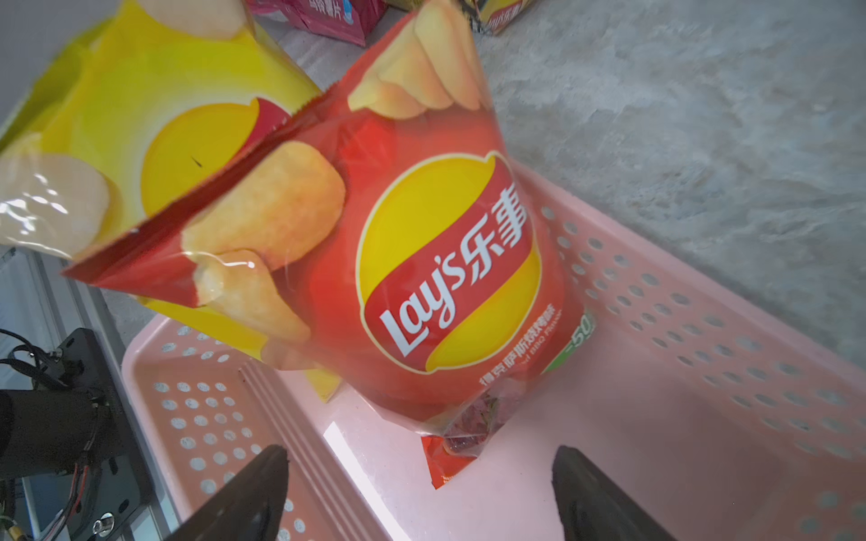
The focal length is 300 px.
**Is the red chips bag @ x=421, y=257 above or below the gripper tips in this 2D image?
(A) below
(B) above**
B

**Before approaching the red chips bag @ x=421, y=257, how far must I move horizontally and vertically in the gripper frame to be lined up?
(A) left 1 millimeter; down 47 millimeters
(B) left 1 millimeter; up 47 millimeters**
B

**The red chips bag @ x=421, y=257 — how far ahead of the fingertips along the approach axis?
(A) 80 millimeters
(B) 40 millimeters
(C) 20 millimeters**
B

